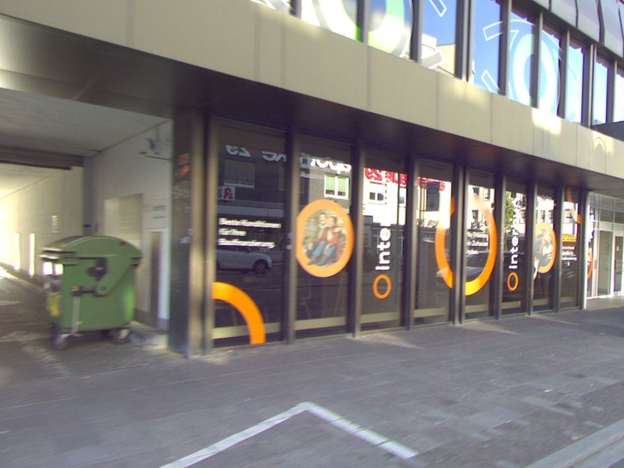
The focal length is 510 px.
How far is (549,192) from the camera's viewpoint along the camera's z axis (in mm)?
11388

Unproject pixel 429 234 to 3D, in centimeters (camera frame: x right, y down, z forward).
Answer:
(234, 2, 992)

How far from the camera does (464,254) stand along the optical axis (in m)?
10.9

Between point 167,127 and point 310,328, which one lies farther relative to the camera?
point 310,328

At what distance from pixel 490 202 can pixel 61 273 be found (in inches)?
316

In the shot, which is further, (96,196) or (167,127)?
(96,196)

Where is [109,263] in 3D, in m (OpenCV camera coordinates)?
(-2.64, 0.37, 6.85)

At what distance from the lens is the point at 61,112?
281 inches

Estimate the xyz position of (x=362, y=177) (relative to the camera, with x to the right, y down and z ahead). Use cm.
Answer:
(80, -85, 791)

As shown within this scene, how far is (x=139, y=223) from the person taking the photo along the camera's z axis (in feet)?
25.8

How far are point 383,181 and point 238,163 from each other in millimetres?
2693

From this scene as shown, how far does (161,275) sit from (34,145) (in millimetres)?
4531

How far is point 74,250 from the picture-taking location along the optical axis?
666 cm

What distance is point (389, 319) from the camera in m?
8.91

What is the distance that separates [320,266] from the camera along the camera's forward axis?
759 cm

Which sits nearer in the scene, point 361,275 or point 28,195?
point 361,275

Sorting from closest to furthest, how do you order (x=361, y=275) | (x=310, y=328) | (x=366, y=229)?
1. (x=361, y=275)
2. (x=310, y=328)
3. (x=366, y=229)

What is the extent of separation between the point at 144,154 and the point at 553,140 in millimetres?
6659

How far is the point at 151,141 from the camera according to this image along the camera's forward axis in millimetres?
7308

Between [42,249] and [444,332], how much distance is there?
244 inches

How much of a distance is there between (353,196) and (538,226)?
5574 mm

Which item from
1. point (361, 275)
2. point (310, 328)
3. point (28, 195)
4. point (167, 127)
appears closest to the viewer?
point (167, 127)

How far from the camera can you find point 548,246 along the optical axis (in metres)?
11.5
